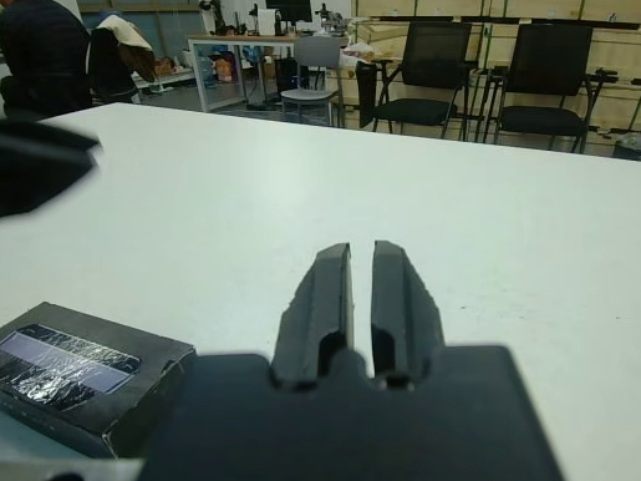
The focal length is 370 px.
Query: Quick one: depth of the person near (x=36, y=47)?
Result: 195 cm
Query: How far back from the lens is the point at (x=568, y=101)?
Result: 230 cm
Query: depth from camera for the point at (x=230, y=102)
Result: 449 cm
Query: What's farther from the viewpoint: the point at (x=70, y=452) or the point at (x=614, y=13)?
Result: the point at (x=614, y=13)
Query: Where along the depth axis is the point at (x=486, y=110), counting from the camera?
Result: 247 cm
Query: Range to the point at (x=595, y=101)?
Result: 218 cm
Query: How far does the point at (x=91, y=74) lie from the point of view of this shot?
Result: 221 cm
